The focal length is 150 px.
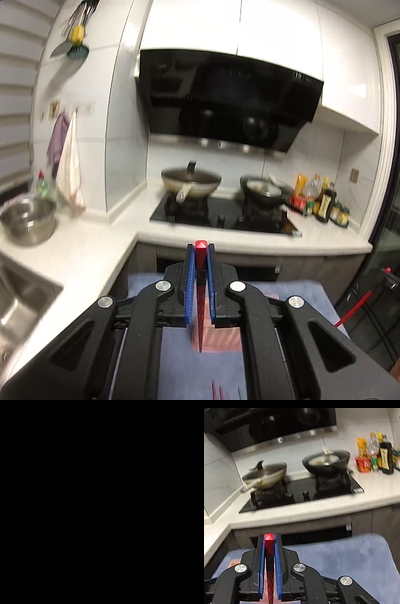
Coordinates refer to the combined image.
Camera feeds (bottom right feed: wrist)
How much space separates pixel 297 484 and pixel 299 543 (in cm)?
44.8

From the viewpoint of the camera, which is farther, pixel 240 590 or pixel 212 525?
pixel 212 525

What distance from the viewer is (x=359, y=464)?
40.68 inches

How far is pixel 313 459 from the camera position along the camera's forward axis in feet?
3.321

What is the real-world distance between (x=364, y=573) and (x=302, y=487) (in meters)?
0.736

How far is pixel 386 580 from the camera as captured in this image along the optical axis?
1.214 feet

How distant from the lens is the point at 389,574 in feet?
1.261

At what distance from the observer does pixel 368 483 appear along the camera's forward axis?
86.1 cm

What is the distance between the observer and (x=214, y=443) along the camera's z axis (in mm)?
917

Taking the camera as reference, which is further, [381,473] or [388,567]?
[381,473]

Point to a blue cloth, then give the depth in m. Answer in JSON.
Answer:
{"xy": [342, 569], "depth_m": 0.457}

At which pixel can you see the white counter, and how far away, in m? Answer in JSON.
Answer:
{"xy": [317, 506], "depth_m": 0.755}

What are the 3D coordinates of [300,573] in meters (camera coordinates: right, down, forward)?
(0.001, 0.035, 0.075)

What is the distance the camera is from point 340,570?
45.3cm

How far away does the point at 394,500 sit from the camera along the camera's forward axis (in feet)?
2.226

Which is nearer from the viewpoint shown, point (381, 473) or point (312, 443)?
point (381, 473)

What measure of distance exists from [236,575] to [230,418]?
0.987 m

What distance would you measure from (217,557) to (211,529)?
7.57 inches

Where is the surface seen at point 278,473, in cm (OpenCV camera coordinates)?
(-13.9, -20.0, 90.4)
